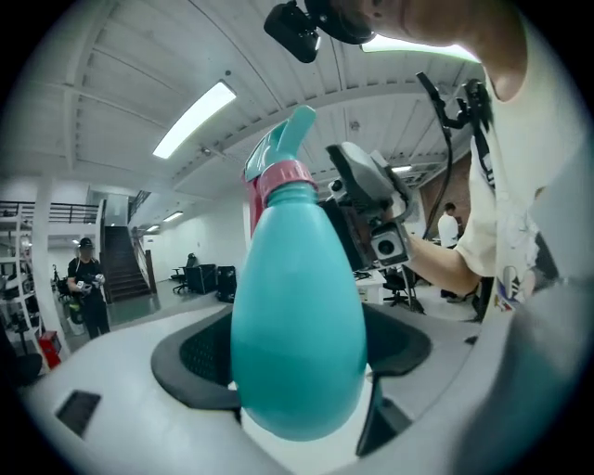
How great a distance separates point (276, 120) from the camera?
145.2 centimetres

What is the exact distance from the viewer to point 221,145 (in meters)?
1.769

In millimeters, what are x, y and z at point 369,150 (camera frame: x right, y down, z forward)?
(1561, -1810, 2470)

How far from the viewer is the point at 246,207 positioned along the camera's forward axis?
11.039ft

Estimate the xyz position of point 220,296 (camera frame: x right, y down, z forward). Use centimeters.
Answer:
(-196.8, 157.1, 327.8)

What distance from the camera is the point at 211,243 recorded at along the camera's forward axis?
364.4 cm

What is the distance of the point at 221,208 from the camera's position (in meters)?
3.496

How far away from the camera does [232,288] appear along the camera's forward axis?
3.190 meters

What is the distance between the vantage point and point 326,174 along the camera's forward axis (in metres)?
3.286

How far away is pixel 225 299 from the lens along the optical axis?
3.213m

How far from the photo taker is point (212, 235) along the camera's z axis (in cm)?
362.8
